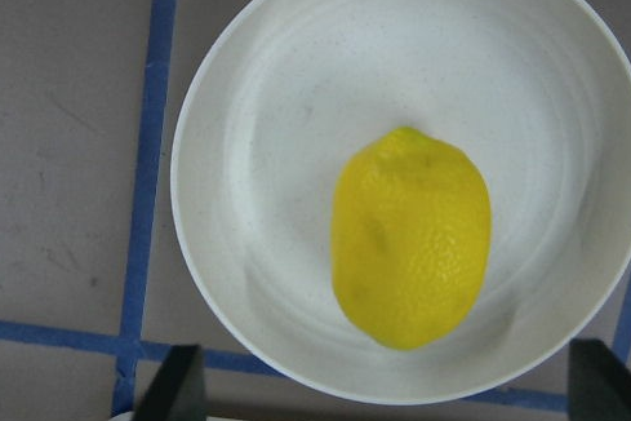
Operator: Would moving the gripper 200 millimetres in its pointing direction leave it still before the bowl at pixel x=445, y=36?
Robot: No
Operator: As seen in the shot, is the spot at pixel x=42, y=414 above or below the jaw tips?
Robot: In the shot, the spot at pixel x=42, y=414 is below the jaw tips.
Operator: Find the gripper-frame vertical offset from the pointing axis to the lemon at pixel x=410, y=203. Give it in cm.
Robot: You'd move 3.0 centimetres up.
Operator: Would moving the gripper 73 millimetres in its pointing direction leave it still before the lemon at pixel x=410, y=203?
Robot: No
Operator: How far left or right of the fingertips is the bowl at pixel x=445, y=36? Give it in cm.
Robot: Something like 3.4 centimetres right.
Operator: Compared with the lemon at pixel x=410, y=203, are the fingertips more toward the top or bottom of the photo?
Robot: The fingertips are nearer the bottom of the photo than the lemon at pixel x=410, y=203.
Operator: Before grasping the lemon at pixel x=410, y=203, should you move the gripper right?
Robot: Yes
